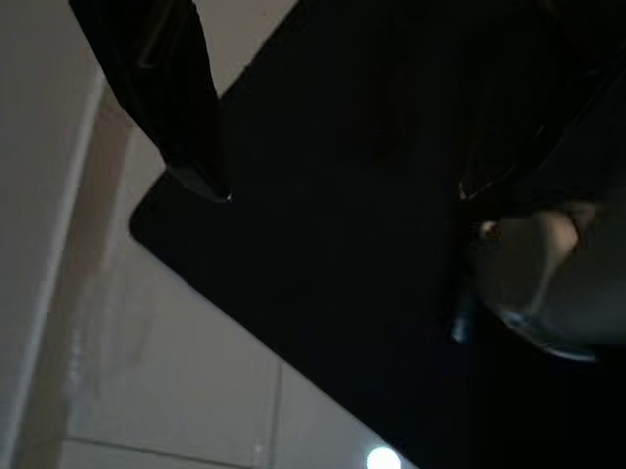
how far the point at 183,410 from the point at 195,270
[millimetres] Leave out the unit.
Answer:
209
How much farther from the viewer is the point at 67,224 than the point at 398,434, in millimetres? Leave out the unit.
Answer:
119
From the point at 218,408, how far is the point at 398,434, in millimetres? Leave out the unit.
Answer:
257
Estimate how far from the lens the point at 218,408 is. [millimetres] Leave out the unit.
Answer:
561
